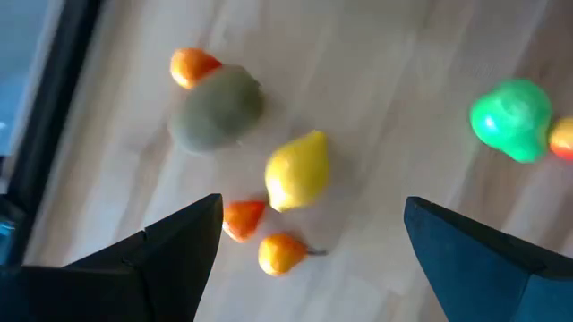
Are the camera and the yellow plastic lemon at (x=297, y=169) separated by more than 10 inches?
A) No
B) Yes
A) No

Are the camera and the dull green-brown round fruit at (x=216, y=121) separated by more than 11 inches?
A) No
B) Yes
A) No

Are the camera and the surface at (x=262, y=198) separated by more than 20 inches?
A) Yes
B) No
B) No

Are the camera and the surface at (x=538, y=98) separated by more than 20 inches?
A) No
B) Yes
A) No

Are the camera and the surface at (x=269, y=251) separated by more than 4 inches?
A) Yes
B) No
A) Yes

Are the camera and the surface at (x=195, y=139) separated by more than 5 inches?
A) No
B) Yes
B) Yes

